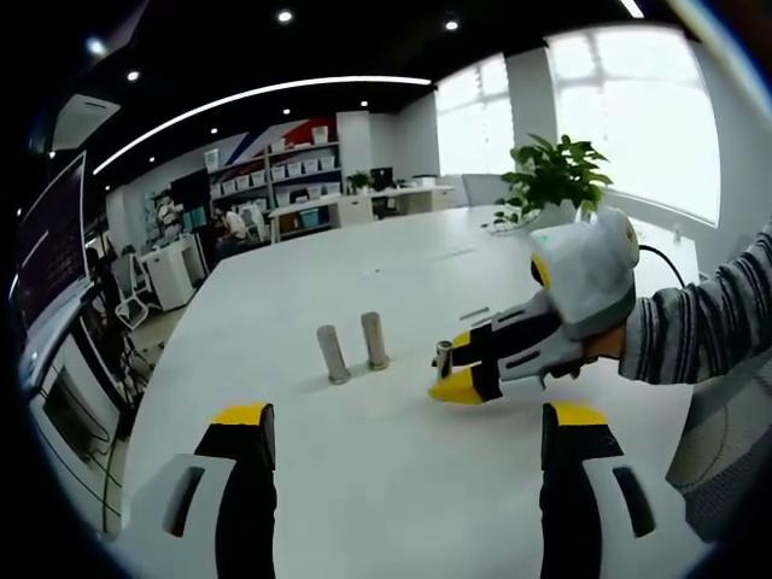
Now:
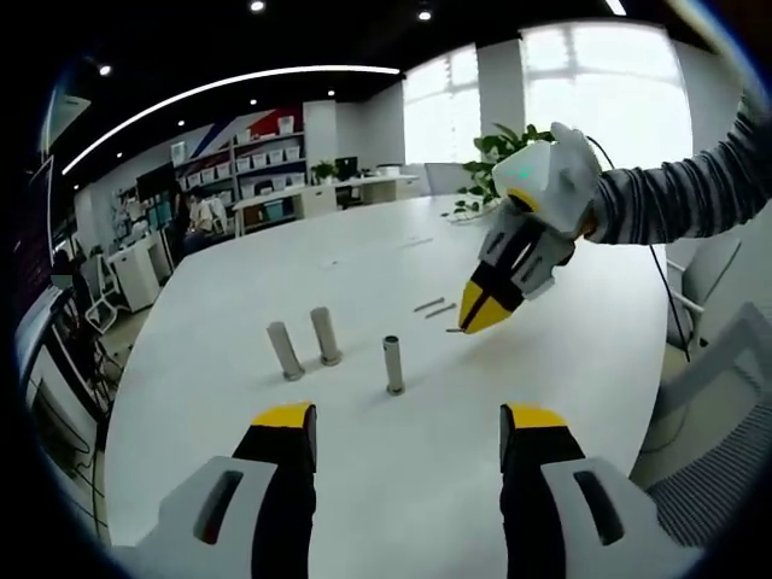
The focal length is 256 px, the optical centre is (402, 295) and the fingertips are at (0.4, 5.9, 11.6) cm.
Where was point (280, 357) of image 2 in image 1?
[327, 361]
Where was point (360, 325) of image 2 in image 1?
[407, 330]
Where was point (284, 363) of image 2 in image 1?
[330, 367]
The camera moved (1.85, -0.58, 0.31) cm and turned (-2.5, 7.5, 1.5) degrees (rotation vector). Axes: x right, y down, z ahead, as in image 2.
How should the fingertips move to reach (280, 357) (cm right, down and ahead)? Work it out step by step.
Match in image 1: (327, 361)
Lens distortion: too large to triangulate
Estimated depth ~ 23.6 cm
Right of the camera ~ -12.5 cm
Down from the camera ~ 6.4 cm
Offset = (right, down, depth) - fingertips = (-12.5, 6.4, 23.6) - (0.4, 5.9, 11.6) = (-12.9, 0.5, 12.0) cm
Between the fingers? no
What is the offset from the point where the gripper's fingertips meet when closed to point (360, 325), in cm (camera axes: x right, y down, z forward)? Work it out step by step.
Match in image 1: (407, 330)
Lens distortion: too large to triangulate
Estimated depth ~ 33.6 cm
Right of the camera = (x - centre x) * depth / focal length = (360 - 402) * 33.6 / 256 = -5.5 cm
Down from the camera = (y - centre y) * depth / focal length = (325 - 295) * 33.6 / 256 = 3.9 cm
Offset = (right, down, depth) - fingertips = (-5.5, 3.9, 33.6) - (0.4, 5.9, 11.6) = (-5.9, -2.0, 22.0) cm
Between the fingers? no
